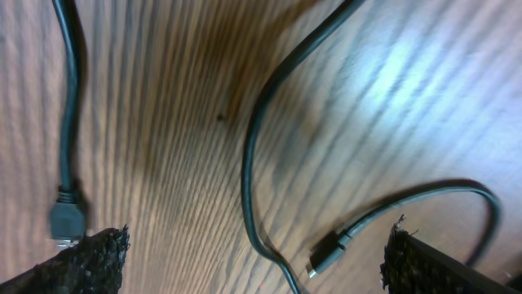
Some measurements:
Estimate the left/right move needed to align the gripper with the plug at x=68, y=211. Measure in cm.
9.8 centimetres to the left, more or less.

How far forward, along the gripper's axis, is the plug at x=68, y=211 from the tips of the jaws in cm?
About 3.6 centimetres.

